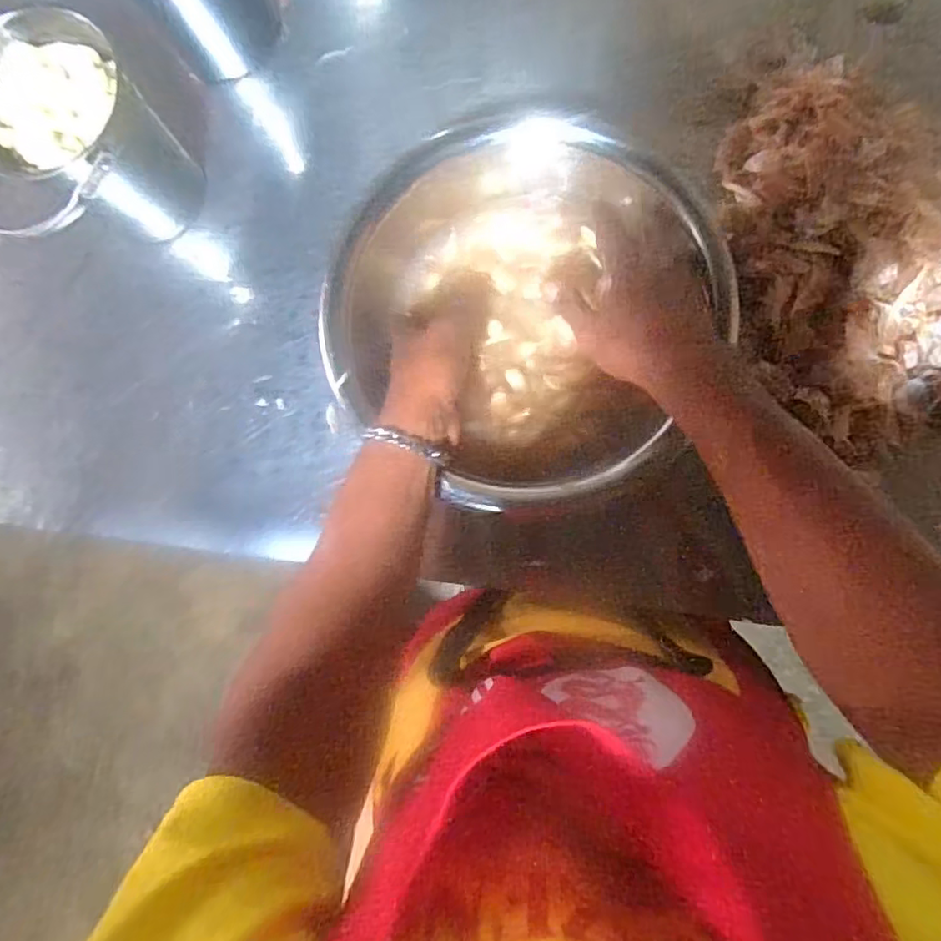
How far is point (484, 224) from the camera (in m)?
0.420
